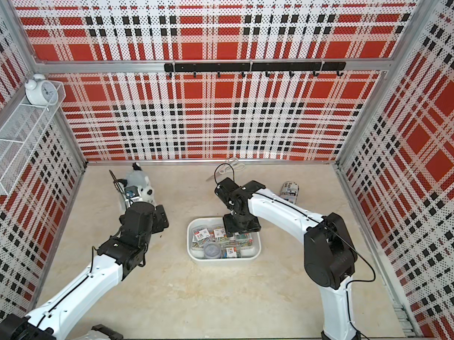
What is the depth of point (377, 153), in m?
1.03
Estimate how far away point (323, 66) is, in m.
0.90
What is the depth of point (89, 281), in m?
0.51
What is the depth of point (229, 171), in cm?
120.0
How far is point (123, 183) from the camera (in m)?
0.89
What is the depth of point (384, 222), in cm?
99.8
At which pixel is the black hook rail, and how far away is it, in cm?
(241, 67), 90.4 cm
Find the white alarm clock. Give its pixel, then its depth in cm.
(39, 91), 81.1 cm
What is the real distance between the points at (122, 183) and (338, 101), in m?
0.86
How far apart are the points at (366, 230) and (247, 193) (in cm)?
67.1
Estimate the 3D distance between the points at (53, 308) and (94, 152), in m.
0.90
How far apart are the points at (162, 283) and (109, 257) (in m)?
0.37
